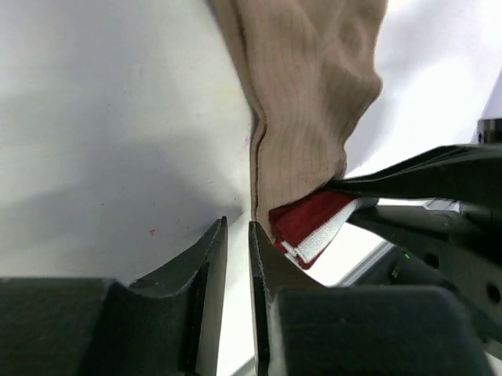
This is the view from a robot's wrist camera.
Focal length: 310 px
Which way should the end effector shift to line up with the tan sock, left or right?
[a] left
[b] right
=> [b] right
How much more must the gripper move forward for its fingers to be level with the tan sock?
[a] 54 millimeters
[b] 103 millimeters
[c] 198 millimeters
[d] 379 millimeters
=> [a] 54 millimeters
